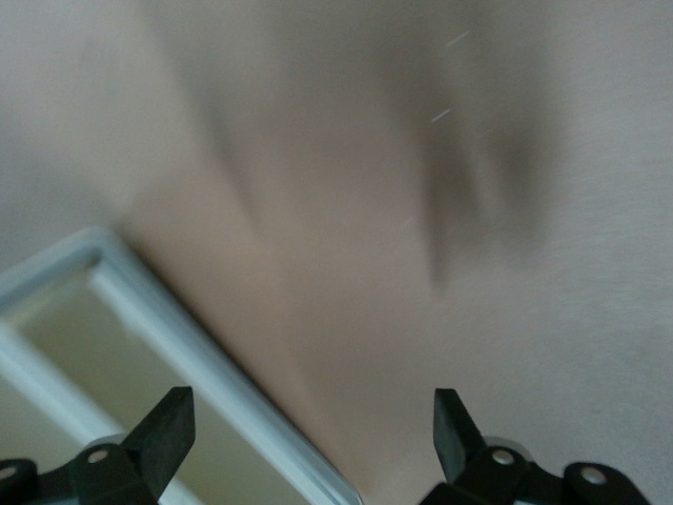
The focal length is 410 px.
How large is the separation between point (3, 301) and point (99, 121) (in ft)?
0.355

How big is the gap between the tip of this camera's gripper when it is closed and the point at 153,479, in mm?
64

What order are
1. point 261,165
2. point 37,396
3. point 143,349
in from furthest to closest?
point 143,349, point 37,396, point 261,165

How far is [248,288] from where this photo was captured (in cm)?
24.7

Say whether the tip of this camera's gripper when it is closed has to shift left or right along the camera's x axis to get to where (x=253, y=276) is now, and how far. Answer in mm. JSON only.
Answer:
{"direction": "left", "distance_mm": 40}

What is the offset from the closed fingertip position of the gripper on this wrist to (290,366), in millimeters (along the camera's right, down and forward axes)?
(-22, 10, 106)

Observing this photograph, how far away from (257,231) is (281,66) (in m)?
0.086

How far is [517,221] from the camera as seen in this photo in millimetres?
159

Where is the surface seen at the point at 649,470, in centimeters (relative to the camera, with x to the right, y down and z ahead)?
(14.6, 10.1, 19.2)

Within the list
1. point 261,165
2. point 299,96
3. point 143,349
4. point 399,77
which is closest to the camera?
point 399,77

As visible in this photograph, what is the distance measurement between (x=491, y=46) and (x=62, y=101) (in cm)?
23.4

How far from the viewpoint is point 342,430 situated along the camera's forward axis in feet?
0.926

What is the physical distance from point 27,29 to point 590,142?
0.276 metres

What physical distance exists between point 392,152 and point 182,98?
0.355ft

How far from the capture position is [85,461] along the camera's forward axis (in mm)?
103

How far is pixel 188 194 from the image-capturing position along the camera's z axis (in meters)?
0.228

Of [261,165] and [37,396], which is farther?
[37,396]

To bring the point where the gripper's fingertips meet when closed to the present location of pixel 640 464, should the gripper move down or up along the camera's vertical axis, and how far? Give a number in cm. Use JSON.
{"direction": "down", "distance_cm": 3.6}

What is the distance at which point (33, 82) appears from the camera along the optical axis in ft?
0.774

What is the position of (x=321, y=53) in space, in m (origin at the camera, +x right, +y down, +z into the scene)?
(-0.007, -0.080, 0.158)

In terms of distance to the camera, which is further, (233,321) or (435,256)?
(233,321)

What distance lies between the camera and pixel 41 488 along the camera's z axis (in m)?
0.100

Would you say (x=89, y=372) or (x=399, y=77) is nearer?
(x=399, y=77)

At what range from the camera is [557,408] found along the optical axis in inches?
7.71

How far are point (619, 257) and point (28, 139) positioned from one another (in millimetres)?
337

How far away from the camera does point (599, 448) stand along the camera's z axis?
0.647 ft

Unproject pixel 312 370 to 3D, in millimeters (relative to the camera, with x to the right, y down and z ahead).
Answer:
(-17, 73, 262)
